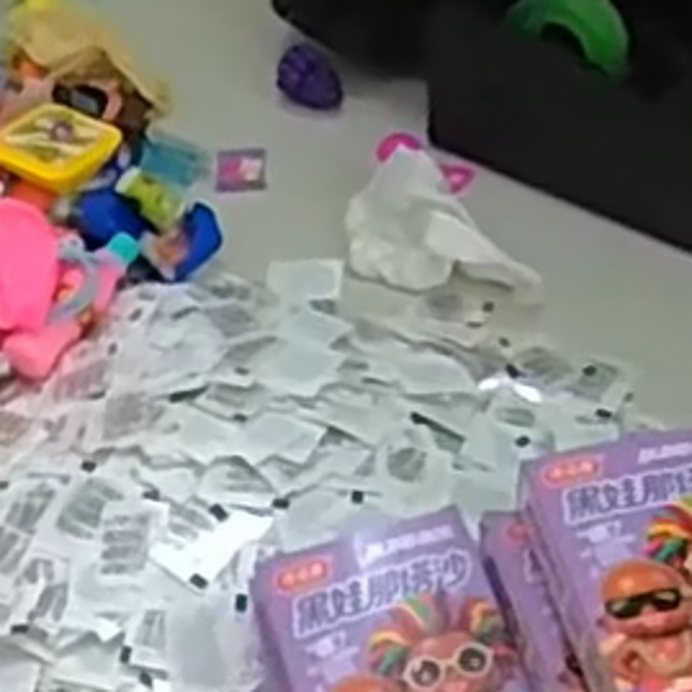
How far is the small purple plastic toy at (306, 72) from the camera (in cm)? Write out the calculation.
Endpoints: (309, 42), (309, 110)
True size ~ 3.1 cm
Size in pixels = 110 - 42 = 68 px
Focal length ~ 1470 px
Distance = focal length * true size / size in pixels = 1470 * 3.1 / 68 = 67.0 cm
